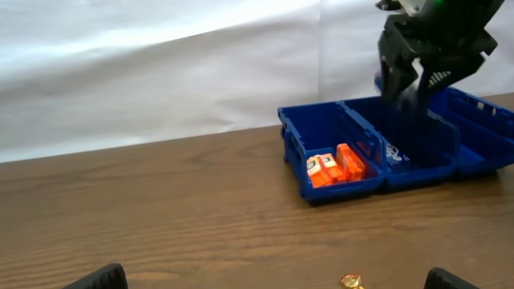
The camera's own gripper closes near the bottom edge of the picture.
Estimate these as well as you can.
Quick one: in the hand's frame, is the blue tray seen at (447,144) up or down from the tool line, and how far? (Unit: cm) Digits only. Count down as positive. +6.9
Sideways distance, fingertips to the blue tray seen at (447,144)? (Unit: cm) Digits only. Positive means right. +21.0
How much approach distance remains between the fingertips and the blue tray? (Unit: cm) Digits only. 31.1
